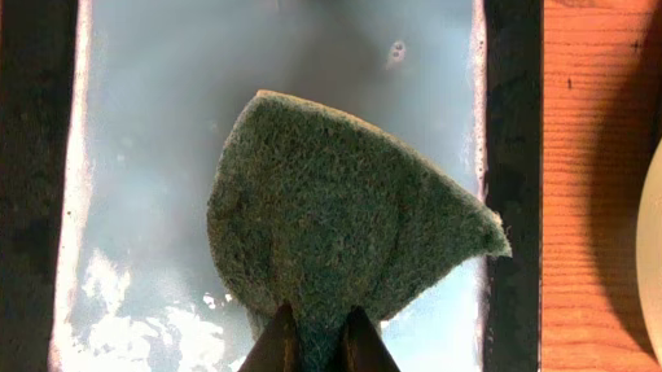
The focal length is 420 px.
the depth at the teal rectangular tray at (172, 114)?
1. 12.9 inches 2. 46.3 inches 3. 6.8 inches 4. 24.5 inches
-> 3. 6.8 inches
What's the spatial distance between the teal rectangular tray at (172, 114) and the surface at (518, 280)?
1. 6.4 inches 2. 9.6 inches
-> 1. 6.4 inches
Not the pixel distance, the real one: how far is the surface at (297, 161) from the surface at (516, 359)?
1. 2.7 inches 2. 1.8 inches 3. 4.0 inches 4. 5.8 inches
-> 4. 5.8 inches
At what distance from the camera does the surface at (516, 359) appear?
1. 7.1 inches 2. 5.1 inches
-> 1. 7.1 inches
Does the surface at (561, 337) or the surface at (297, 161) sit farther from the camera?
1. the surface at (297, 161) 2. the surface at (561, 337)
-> 2. the surface at (561, 337)
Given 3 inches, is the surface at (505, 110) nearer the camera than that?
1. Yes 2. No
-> 2. No
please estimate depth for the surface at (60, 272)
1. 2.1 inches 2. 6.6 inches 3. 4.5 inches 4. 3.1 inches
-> 2. 6.6 inches
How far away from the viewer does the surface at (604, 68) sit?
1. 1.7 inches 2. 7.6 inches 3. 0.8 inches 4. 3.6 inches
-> 2. 7.6 inches
